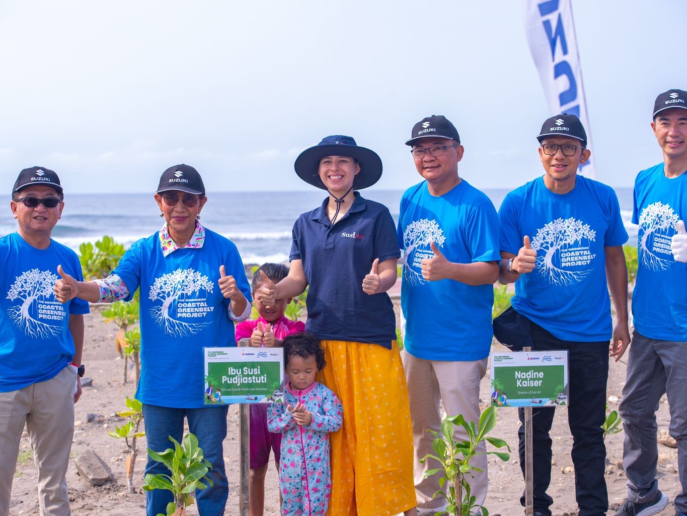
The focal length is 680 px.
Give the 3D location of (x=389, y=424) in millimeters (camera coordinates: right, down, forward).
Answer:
(226, 814, 3336)

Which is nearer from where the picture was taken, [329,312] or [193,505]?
[329,312]

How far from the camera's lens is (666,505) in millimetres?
3906

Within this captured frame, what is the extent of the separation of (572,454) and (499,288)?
528 centimetres

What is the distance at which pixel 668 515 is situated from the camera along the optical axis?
3859mm

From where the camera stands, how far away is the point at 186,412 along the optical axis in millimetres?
3352

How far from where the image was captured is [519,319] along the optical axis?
368cm

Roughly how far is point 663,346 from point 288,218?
4317 centimetres

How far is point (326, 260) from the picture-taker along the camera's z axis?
3.38 meters

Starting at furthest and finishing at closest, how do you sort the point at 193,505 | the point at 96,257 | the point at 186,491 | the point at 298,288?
the point at 96,257
the point at 193,505
the point at 298,288
the point at 186,491

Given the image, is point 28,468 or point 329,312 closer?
point 329,312

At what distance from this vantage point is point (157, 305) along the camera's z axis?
328cm

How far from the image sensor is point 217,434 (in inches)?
130

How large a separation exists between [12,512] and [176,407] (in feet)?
5.27

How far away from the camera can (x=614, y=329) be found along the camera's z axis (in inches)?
156

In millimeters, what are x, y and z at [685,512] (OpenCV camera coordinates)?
(1792, 1335, 3603)

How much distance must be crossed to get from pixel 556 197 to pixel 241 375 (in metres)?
1.90

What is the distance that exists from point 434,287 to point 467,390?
0.55 metres

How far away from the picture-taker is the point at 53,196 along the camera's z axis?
339cm

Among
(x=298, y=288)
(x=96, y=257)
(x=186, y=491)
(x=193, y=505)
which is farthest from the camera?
(x=96, y=257)

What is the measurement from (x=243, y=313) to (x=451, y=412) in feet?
3.95

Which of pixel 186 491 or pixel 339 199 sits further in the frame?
pixel 339 199

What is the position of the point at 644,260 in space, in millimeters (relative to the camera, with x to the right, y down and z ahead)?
(1659, 15, 3774)
